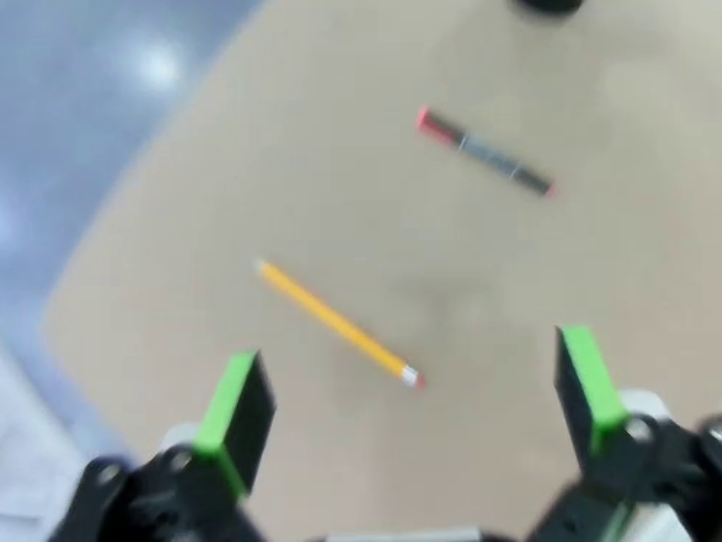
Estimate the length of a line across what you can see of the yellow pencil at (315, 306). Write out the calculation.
Physical size: about 18.4 cm
Endpoints: (257, 263), (423, 386)
Size in the image = sqrt((423 - 257)^2 + (386 - 263)^2) = 207 px
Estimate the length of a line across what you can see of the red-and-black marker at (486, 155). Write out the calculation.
Physical size: about 13.6 cm
Endpoints: (419, 116), (551, 194)
Size in the image = sqrt((551 - 419)^2 + (194 - 116)^2) = 153 px
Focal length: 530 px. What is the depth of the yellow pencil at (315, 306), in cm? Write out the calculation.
Depth = focal length * physical size / size in the image = 530 * 18.4 / 207 = 47.1 cm
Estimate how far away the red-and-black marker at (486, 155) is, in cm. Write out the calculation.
Depth = focal length * physical size / size in the image = 530 * 13.6 / 153 = 47.1 cm
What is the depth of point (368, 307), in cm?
44.6
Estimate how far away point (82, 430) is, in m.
1.469
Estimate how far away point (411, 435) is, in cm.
41.8
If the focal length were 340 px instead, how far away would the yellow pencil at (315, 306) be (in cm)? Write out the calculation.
Depth = focal length * physical size / size in the image = 340 * 18.4 / 207 = 30.2 cm
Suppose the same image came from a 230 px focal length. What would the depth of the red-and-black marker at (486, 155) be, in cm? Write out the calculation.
Depth = focal length * physical size / size in the image = 230 * 13.6 / 153 = 20.4 cm
